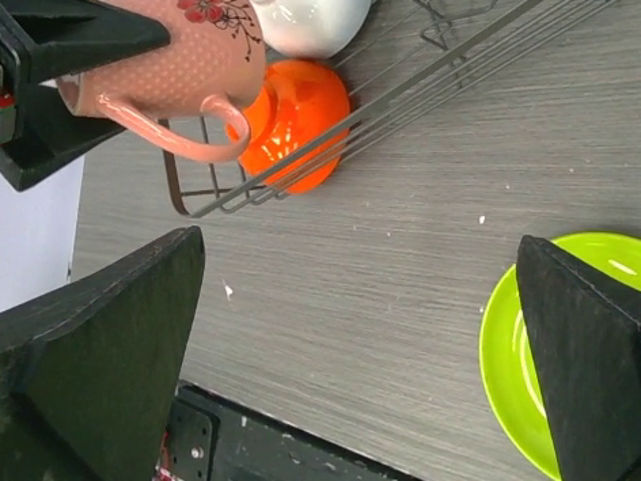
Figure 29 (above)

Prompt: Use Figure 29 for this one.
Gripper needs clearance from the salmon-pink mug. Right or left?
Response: right

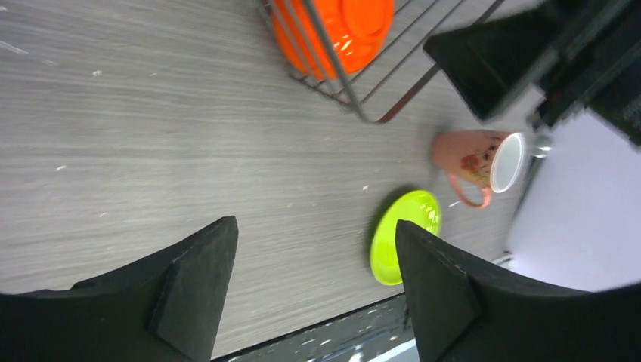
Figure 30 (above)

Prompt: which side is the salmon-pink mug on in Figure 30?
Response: right

